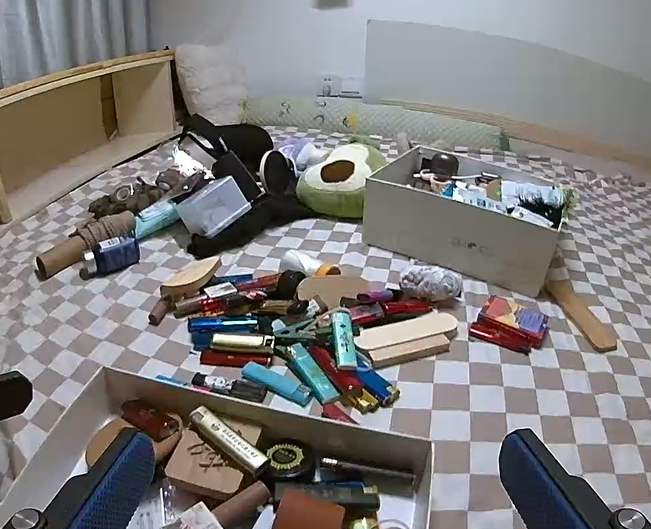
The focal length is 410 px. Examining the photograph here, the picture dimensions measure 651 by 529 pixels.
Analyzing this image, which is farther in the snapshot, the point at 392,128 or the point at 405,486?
the point at 392,128

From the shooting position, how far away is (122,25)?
3.917 feet

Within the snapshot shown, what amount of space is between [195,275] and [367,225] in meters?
0.287

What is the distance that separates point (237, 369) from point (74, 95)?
3.718 feet

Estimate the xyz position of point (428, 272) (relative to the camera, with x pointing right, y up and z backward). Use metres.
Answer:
(0.133, -0.009, -0.519)

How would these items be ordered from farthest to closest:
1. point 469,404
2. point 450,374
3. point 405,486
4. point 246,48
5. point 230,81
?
point 246,48 > point 230,81 > point 450,374 > point 469,404 > point 405,486

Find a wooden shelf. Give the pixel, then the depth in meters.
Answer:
(27, 142), 0.890 meters

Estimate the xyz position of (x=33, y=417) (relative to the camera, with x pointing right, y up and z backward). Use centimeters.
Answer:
(-30.3, -14.6, -32.1)

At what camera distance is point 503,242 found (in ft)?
1.802

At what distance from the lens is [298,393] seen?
0.382 meters

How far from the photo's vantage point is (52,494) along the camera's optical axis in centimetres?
25.9

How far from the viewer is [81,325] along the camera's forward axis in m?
0.464

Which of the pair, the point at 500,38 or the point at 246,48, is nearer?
the point at 500,38

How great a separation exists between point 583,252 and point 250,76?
1.272 metres

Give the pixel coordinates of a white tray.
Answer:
(421,495)

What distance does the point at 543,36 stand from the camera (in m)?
1.097

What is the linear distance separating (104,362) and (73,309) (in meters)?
0.132

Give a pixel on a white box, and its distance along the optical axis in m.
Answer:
(465, 238), 0.580 m

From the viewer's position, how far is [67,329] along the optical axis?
0.452 m

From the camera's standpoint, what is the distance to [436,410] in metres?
0.369
